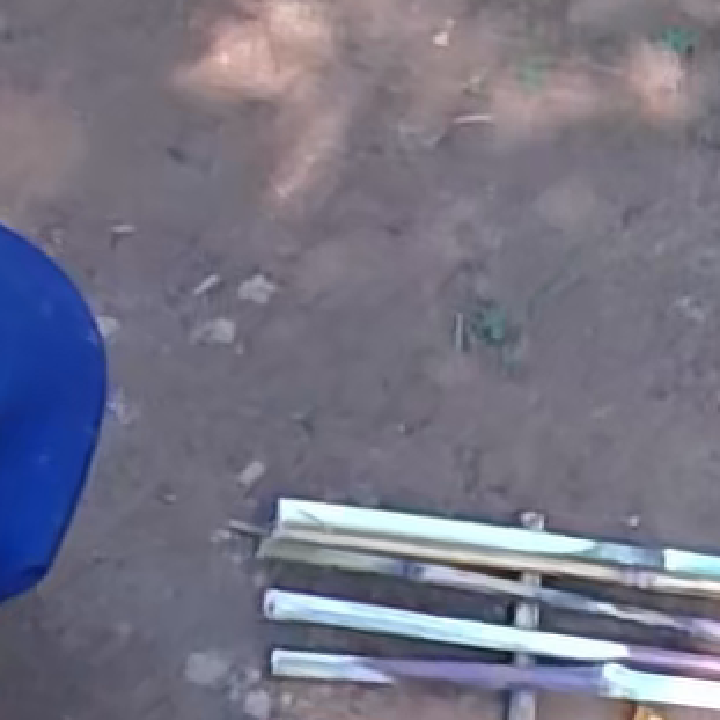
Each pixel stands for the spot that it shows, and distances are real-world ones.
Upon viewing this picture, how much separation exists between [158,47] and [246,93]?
8.6cm

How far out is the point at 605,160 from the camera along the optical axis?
1.092 meters

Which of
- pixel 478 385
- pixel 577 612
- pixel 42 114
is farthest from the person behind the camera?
pixel 42 114

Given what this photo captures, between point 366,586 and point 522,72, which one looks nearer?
point 366,586

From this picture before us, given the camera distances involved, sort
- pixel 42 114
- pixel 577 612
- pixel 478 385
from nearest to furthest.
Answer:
pixel 577 612 < pixel 478 385 < pixel 42 114

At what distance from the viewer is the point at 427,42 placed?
117.5cm

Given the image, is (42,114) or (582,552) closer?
(582,552)

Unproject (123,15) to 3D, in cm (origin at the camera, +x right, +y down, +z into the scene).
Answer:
(-18.9, -27.6, 117.8)

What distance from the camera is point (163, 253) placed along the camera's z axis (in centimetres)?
102.7

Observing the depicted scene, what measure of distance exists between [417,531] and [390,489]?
0.060 metres

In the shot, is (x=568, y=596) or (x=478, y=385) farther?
(x=478, y=385)

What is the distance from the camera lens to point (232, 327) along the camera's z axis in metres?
0.991

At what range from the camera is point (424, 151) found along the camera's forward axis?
110.0cm

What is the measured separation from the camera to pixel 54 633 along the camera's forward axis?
0.833m

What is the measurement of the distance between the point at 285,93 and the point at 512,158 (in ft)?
0.609

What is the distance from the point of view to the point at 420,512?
0.847 metres

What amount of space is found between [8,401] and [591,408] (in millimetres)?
483

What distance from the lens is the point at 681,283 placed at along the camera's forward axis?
1.023m

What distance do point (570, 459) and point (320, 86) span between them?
38.5cm

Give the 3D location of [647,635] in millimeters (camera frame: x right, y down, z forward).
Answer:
(166, 159, 823)

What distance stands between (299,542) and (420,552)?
0.231 ft

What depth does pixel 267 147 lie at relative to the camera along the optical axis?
1.091 meters

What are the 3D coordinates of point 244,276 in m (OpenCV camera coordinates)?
(-0.080, -0.058, 1.011)
